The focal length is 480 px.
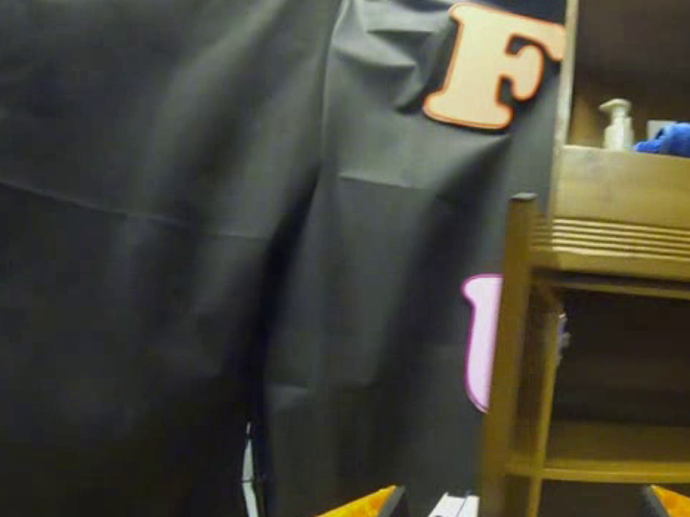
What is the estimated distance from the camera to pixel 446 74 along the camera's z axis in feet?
2.696

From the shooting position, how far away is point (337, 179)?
79.4 centimetres

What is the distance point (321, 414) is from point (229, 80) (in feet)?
1.929

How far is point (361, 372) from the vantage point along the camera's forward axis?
0.756m

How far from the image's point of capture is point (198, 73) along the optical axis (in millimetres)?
603

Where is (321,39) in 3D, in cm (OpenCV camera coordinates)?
(-7.9, -45.4, 80.3)

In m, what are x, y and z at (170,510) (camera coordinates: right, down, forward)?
(-0.277, 0.363, 0.533)

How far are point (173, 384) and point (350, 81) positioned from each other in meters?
0.634

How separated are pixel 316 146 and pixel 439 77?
0.283 metres

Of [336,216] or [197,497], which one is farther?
[336,216]

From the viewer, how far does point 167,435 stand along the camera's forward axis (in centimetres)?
54.9

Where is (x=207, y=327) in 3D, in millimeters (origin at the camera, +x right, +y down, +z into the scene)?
(-182, 94, 590)

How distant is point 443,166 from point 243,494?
0.707 m

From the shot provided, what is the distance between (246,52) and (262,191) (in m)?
0.254

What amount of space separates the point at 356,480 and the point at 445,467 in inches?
6.41

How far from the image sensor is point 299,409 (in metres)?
0.727

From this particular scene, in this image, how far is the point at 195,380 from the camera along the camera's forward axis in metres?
0.580

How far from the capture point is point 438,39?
0.817 metres

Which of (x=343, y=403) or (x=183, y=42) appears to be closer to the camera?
(x=183, y=42)

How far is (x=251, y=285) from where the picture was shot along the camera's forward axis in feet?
2.144

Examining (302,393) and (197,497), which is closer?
(197,497)
